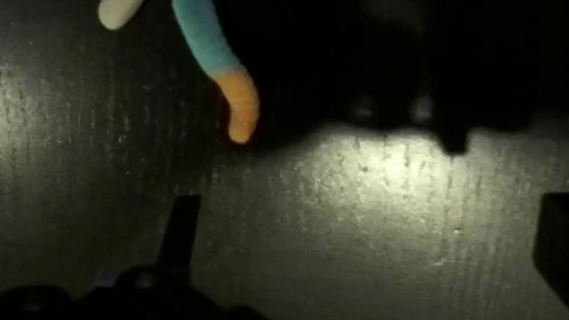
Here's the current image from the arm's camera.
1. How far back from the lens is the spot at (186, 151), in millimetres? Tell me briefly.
Relative to the camera, the spot at (186, 151) sits at a depth of 210 millimetres.
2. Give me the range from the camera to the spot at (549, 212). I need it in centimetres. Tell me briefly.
The depth of the spot at (549, 212) is 15.8 centimetres.
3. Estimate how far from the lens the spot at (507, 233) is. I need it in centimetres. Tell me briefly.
The estimated depth of the spot at (507, 233) from the camera is 21.9 centimetres.
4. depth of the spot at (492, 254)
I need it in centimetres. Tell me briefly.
The estimated depth of the spot at (492, 254) from the camera is 22.1 centimetres.
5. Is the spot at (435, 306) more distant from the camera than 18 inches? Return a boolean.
False
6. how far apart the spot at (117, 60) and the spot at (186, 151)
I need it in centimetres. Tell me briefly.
Taking depth into account, the spot at (117, 60) and the spot at (186, 151) are 3.8 centimetres apart.
